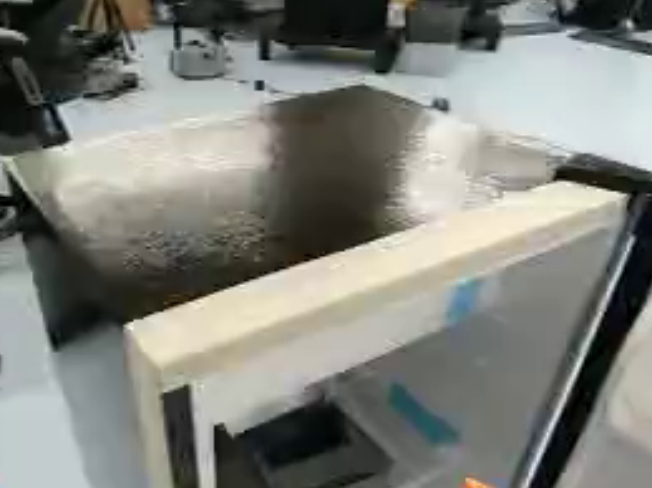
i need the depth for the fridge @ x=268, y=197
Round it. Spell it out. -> Fifty-three centimetres
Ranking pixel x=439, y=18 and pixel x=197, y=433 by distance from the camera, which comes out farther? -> Pixel x=439, y=18
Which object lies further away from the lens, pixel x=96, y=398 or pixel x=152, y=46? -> Pixel x=152, y=46
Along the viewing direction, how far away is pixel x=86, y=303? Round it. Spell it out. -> Forty-two centimetres
